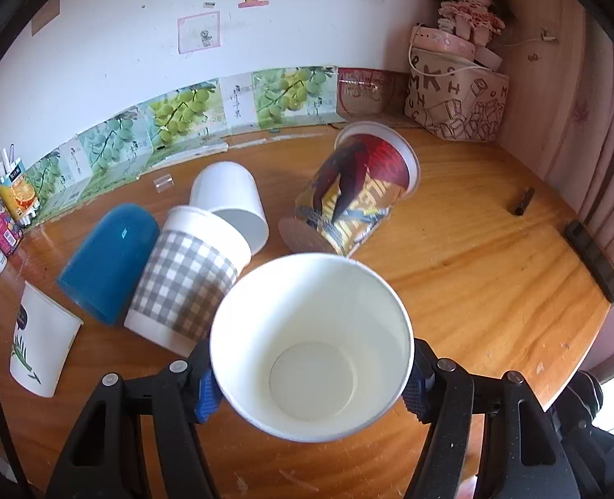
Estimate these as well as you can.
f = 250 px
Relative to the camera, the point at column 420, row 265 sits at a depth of 0.200 m.
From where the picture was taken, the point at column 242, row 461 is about 0.106 m away.
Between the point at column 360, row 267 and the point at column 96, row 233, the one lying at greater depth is the point at column 96, row 233.
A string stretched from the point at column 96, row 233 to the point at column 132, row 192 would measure 0.171 m.
